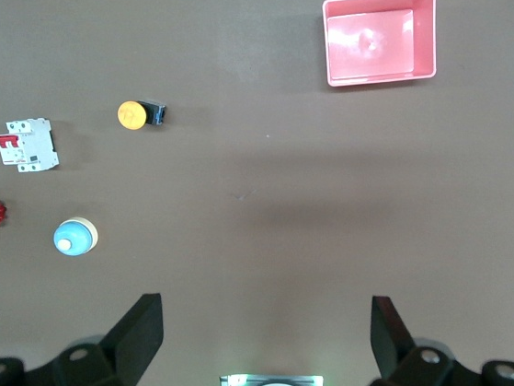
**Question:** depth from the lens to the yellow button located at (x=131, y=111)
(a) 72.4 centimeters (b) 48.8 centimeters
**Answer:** b

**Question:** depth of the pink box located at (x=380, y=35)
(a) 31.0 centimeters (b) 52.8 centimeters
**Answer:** b

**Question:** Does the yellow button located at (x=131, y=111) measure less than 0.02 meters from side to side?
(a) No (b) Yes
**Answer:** a

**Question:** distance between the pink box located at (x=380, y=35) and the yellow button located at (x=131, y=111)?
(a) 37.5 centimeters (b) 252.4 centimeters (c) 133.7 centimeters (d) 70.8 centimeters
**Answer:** a

